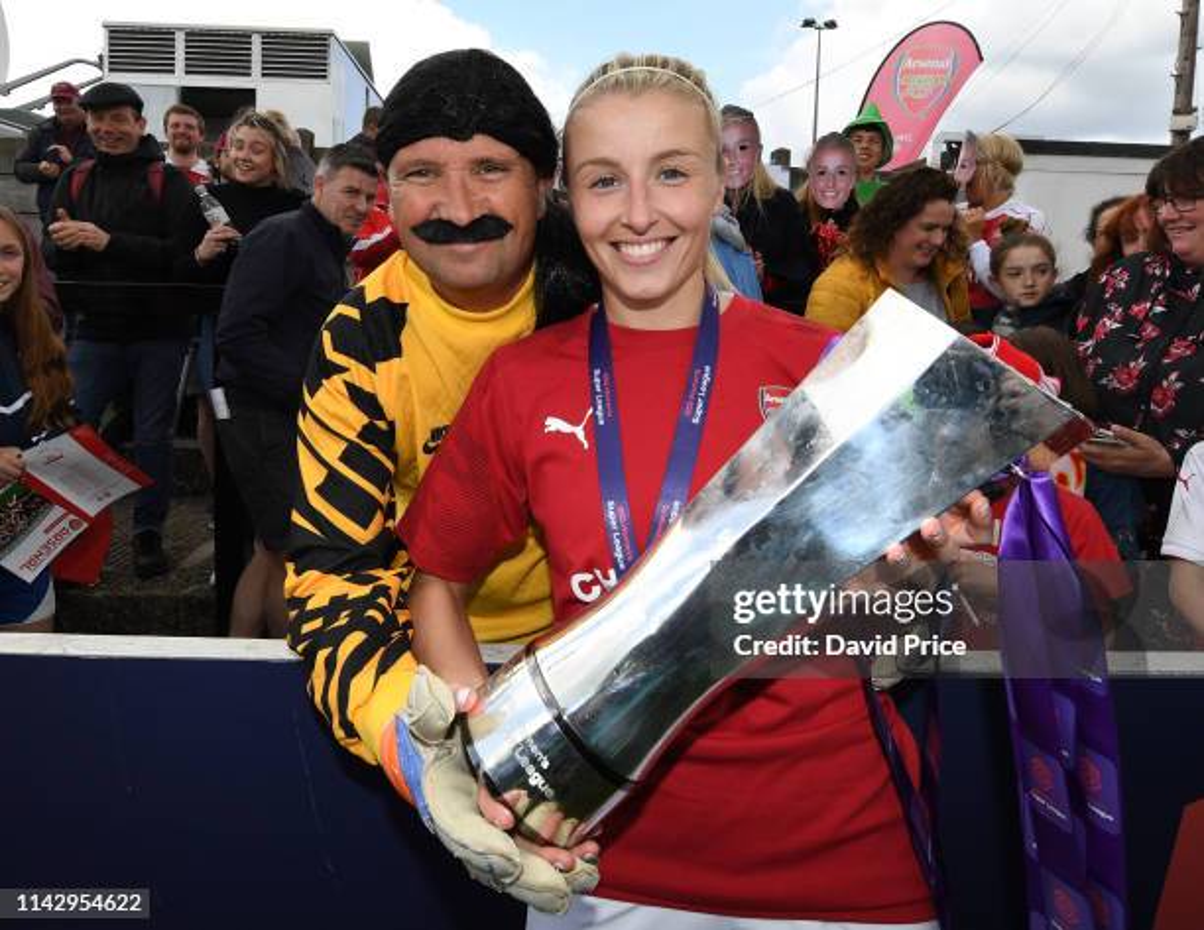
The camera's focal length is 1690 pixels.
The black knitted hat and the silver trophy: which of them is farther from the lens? The black knitted hat is deeper.
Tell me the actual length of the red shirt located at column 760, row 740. Estimated 0.62 metres.
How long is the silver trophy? Probably 0.55 metres.
